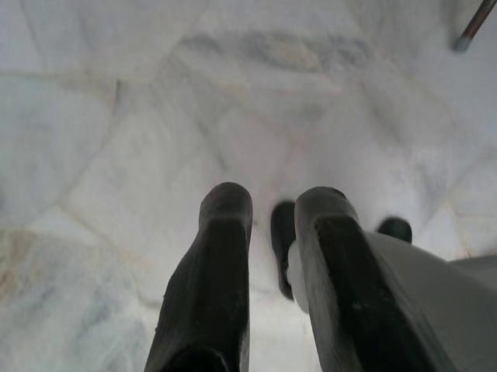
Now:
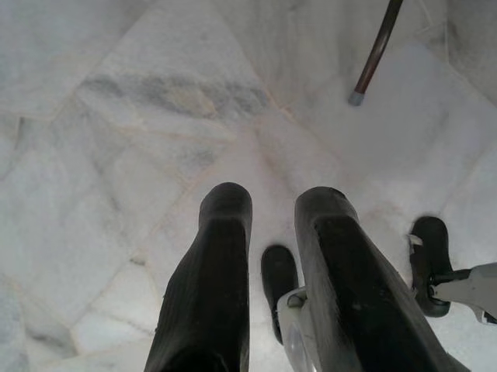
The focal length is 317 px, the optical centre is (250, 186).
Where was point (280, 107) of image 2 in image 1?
[384, 58]
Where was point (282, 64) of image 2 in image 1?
[384, 14]
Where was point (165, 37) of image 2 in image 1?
out of view
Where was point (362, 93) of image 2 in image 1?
[471, 37]
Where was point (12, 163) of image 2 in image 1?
[112, 128]
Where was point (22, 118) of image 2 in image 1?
[119, 81]
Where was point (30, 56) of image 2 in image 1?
[123, 16]
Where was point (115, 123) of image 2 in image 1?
[217, 81]
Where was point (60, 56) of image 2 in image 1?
[155, 15]
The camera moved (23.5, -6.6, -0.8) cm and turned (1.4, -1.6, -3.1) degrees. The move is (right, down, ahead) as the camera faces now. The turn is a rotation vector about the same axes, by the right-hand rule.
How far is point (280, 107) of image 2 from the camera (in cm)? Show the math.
Match in image 1: (384, 58)
Lens distortion: small
With the camera's turn undone = (384, 58) rotated by (-1.4, 1.6, 3.1) degrees = (400, 73)
Disparity in x = 400 - 280 = 120 px
Pixels from centre = 400 - 250 = 150 px
Depth = (focal length * move right - pixels from centre * move ahead) / disparity = (317 * 23.5 - 150 * (-0.8)) / 120 = (7449.5 - (-120)) / 120 = 7569.5 / 120 = 63.1 cm
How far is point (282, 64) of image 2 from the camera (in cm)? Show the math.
Match in image 1: (384, 14)
Lens distortion: small
With the camera's turn undone = (384, 14) rotated by (-1.4, 1.6, 3.1) degrees = (402, 29)
Disparity in x = 402 - 282 = 120 px
Pixels from centre = 402 - 250 = 152 px
Depth = (focal length * move right - pixels from centre * move ahead) / disparity = (317 * 23.5 - 152 * (-0.8)) / 120 = (7449.5 - (-121.6)) / 120 = 7571.1 / 120 = 63.1 cm
